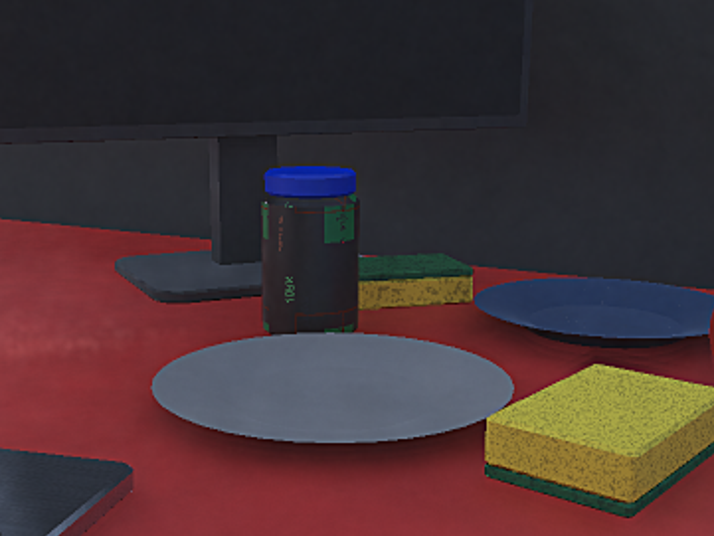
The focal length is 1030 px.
How far does the camera sit from point (226, 62)? Tell me briefly. Answer: The z-distance from the camera to point (226, 62) is 870 mm.
How far does the camera sit from the sponge located at (606, 438)? Tell me briefly. Answer: The z-distance from the camera to the sponge located at (606, 438) is 441 mm.
How far does the camera sit from the plate located at (602, 311)? Tell me briefly. Answer: The z-distance from the camera to the plate located at (602, 311) is 778 mm.
How far does the camera sit from the jar located at (309, 250)? Tell me briefly. Answer: The z-distance from the camera to the jar located at (309, 250) is 676 mm.
How far does the camera sit from point (669, 289)? Tell me briefly. Answer: The z-distance from the camera to point (669, 289) is 800 mm.
How far does the camera sit from point (327, 145)? Tell me briefly. Answer: The z-distance from the camera to point (327, 145) is 1293 mm.
please estimate depth for point (256, 277)
Tell me briefly. Answer: The distance from the camera to point (256, 277) is 859 mm.
Estimate the true distance between point (707, 271) and the sponge located at (606, 438). Tell me briefly. Answer: Straight-line distance, point (707, 271) to the sponge located at (606, 438): 726 mm.
